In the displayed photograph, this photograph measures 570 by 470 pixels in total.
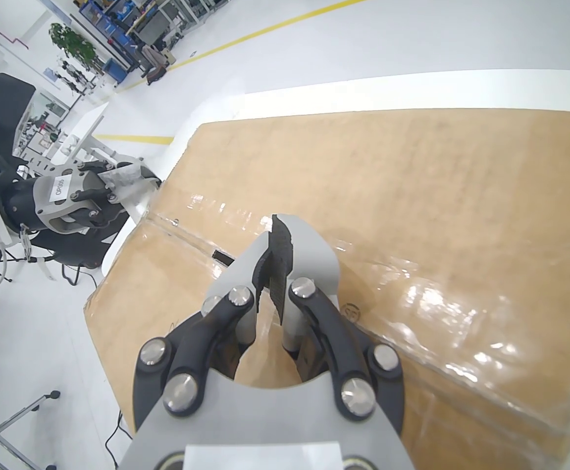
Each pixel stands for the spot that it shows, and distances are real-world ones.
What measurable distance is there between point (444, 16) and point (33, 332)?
4091 mm

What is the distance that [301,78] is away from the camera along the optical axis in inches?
63.52

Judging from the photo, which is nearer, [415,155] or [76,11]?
[415,155]

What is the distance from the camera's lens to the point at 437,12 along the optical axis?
123.7 cm

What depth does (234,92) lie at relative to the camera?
6.593ft

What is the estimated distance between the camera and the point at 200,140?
0.756ft

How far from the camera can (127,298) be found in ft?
0.617

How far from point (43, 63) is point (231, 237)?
7.805 meters

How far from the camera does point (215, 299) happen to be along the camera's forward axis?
86 millimetres

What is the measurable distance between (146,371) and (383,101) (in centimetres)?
41.8

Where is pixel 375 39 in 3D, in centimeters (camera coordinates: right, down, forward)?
(55.7, -121.0, 139.9)

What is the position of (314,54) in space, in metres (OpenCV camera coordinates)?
(0.211, -1.306, 1.656)

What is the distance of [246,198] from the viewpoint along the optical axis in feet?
0.529

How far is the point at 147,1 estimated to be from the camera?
360.6cm

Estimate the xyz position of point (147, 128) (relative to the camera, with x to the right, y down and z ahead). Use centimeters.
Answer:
(-169.2, -129.4, 275.0)

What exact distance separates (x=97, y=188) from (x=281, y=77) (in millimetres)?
1889

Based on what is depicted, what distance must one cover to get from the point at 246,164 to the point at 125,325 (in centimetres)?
15.6

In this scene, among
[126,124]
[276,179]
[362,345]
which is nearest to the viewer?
[362,345]

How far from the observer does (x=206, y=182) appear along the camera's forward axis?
19.4 cm

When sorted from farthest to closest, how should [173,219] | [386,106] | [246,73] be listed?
[246,73] > [386,106] > [173,219]

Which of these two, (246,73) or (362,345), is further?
(246,73)

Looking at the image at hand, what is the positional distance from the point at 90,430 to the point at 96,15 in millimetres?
6296

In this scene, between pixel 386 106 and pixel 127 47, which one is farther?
pixel 127 47
